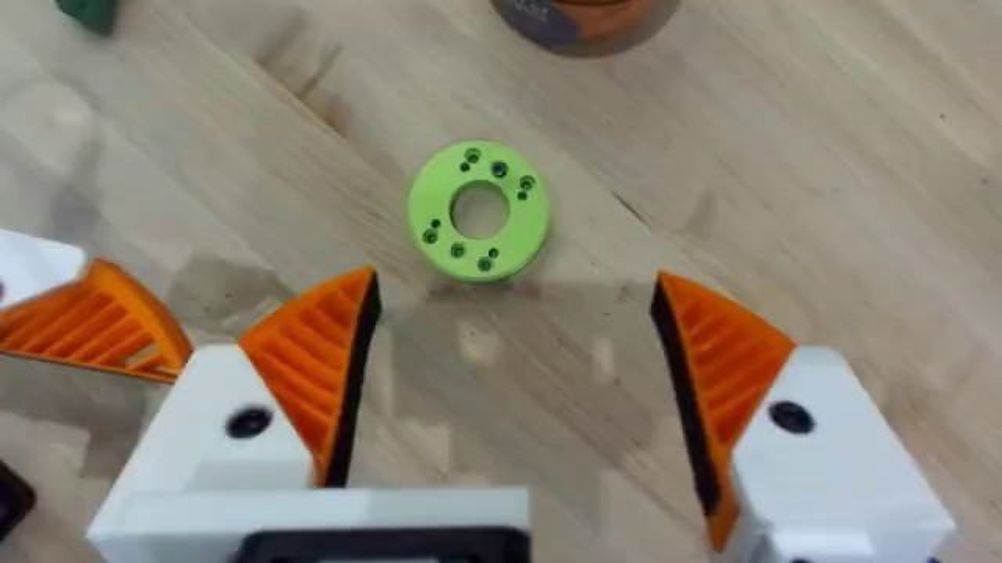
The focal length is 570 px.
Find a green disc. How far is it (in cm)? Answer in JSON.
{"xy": [475, 163], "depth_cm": 35.9}
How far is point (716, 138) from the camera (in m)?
0.389
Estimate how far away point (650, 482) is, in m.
0.372
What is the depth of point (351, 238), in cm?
37.1
